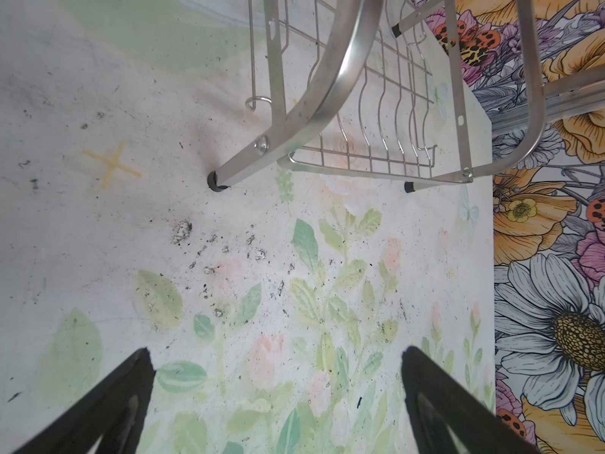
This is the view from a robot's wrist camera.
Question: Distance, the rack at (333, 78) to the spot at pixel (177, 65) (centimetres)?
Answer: Approximately 15.1 centimeters.

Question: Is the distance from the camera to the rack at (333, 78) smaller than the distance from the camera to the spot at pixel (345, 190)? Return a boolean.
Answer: True

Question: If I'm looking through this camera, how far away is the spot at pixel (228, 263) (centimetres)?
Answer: Close to 20.3 centimeters.

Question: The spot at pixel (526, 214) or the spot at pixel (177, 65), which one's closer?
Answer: The spot at pixel (177, 65) is nearer.

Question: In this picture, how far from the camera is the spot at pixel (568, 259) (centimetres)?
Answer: Roughly 64.3 centimeters.

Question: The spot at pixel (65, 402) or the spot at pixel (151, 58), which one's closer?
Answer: Closer: the spot at pixel (65, 402)

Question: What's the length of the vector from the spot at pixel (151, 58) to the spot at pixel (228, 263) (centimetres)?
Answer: Roughly 15.2 centimeters.

